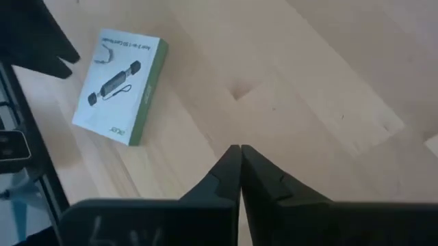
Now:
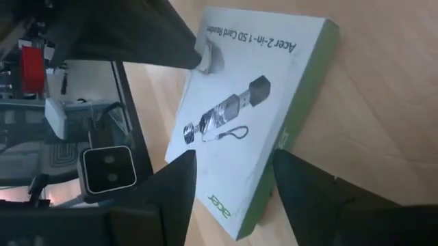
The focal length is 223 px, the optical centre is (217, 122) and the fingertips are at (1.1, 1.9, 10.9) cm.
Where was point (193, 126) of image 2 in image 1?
[95, 94]
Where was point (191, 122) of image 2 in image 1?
[94, 92]
